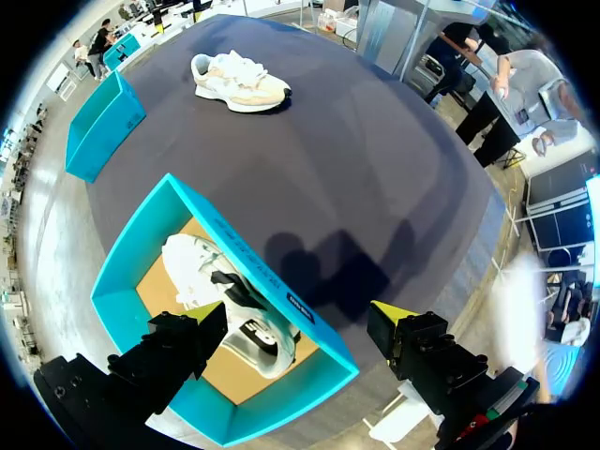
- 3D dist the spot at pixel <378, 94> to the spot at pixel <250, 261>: 21 in
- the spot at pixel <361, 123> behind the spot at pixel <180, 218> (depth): 3 in
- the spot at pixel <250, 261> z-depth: 10 in
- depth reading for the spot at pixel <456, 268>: 14 in
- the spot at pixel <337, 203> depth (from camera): 15 in
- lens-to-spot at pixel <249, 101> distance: 14 in
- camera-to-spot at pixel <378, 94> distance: 16 in
